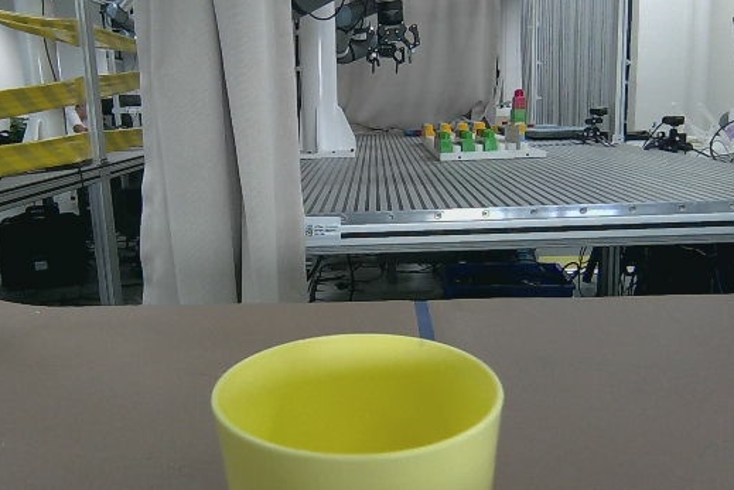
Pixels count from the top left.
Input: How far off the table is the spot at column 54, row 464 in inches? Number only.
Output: 0.0
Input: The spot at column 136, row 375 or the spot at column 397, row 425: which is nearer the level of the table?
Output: spot at column 136, row 375
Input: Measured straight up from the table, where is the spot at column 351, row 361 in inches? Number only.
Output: 3.1
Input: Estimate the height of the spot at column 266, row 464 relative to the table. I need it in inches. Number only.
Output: 3.1
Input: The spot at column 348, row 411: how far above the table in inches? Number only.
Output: 2.4
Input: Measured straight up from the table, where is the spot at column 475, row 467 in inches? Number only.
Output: 2.9
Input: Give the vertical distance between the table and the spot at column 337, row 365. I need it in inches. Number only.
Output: 3.0
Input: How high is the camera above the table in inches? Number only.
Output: 6.2
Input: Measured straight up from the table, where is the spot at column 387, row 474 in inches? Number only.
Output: 3.1
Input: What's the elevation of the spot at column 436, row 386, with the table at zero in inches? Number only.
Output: 2.9
